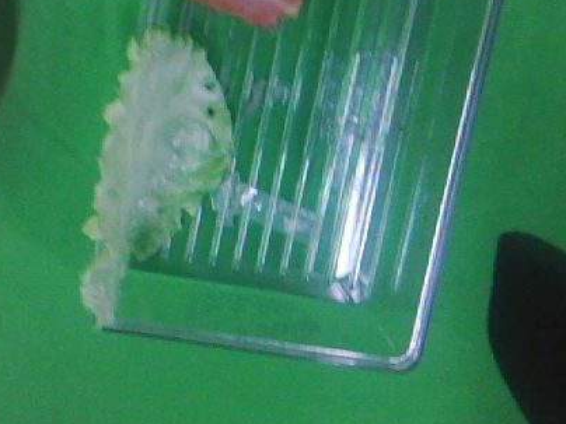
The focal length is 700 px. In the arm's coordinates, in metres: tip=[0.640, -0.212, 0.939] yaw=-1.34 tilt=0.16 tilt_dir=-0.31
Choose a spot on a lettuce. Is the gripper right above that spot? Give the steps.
Lettuce: at (167, 156)
Going straight down, the gripper lands at: (166, 98)
Offset right in the image ≈ 0.001 m
Offset up in the image ≈ -0.029 m
Image right, in the arm's axes = (cos(yaw), sin(yaw)) = (cos(-1.34), sin(-1.34)) = (0.229, -0.973)
Image up, in the arm's axes = (-sin(yaw), cos(yaw)) = (0.973, 0.229)
Move = offset right × image right + offset up × image up = 0.001 × (0.229, -0.973) + (-0.029) × (0.973, 0.229) = (-0.028, -0.008) m
New position = tip + move = (0.640, -0.212) + (-0.028, -0.008) = (0.612, -0.220) m
Length of the move = √((-0.028)² + (-0.008)²) = 0.029 m
Lined up (within 0.02 m)? 0.029 ≥ 0.02, so no
